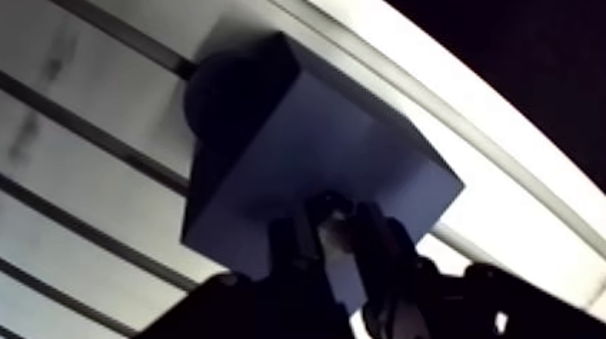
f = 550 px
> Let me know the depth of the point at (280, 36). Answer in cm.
23.2 cm
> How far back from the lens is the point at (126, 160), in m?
0.252 m
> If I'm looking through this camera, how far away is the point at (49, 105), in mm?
237 mm
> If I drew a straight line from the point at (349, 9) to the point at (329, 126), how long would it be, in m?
0.078 m
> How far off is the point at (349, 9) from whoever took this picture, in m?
0.231 m
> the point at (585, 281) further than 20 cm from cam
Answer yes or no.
Yes
